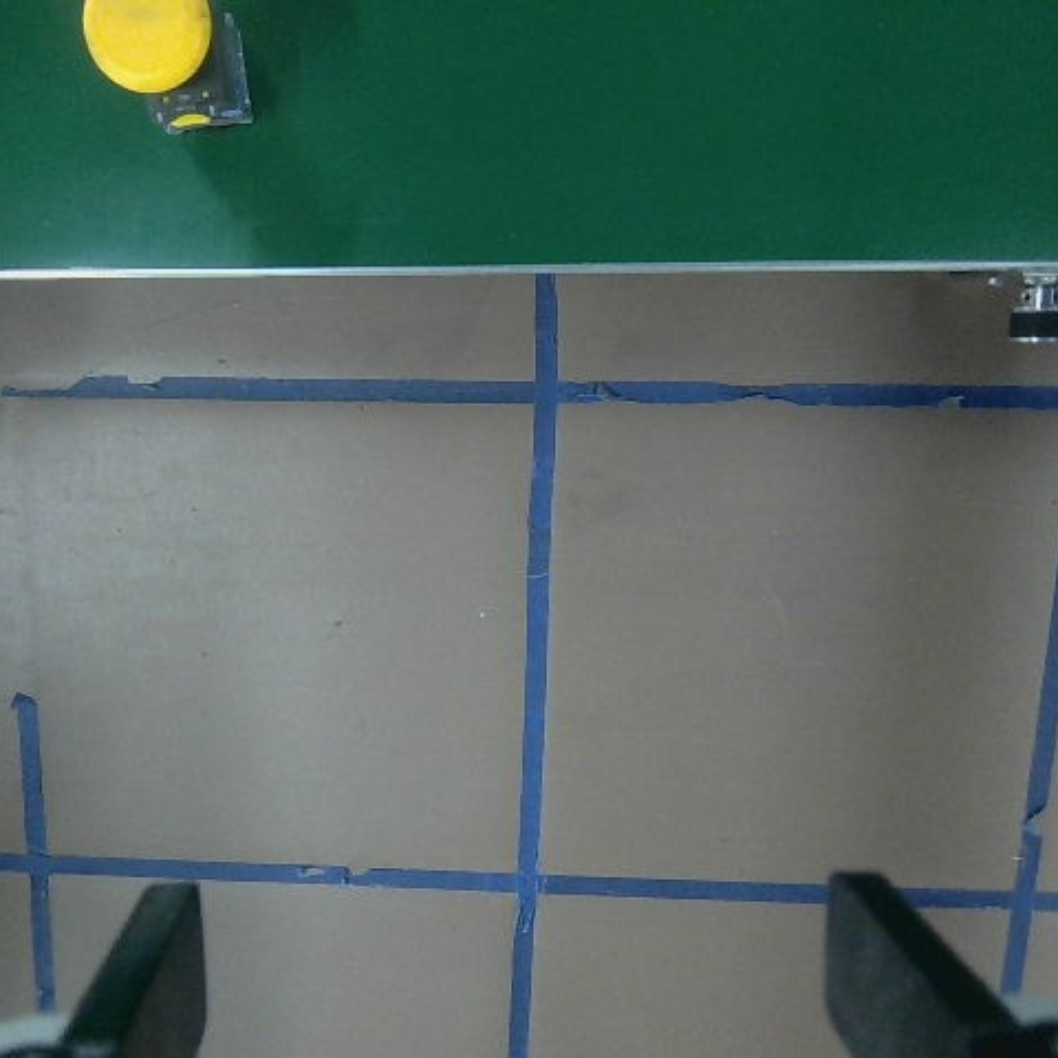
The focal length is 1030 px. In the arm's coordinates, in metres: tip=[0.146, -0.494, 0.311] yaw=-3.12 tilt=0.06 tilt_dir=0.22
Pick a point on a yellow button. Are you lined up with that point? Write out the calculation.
Yellow button: pixel (146, 42)
Where the gripper would land: (497, 569)
Offset right in the picture ~ -0.110 m
Offset up in the picture ~ 0.196 m
Picture right, in the arm's axes = (cos(yaw), sin(yaw)) = (cos(-3.12), sin(-3.12)) = (-1.000, -0.022)
Picture up, in the arm's axes = (-sin(yaw), cos(yaw)) = (0.022, -1.000)
Move = offset right * picture right + offset up * picture up = -0.110 * (-1.000, -0.022) + 0.196 * (0.022, -1.000) = (0.114, -0.194) m
Target = tip + move = (0.146, -0.494) + (0.114, -0.194) = (0.260, -0.688) m
Distance to move = sqrt(0.114**2 + (-0.194)**2) = 0.225 m
Lined up (within 0.02 m)? 0.225 >= 0.02, so no
